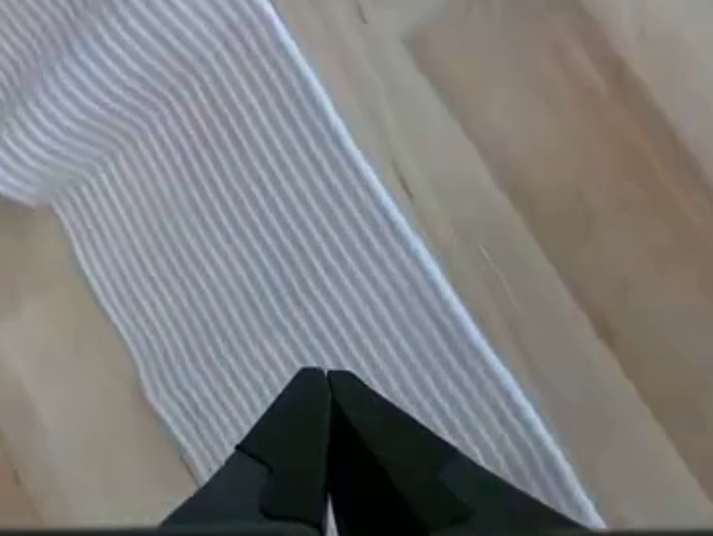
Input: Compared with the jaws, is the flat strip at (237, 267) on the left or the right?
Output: left
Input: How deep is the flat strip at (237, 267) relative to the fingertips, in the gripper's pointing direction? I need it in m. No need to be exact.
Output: roughly 0.05 m
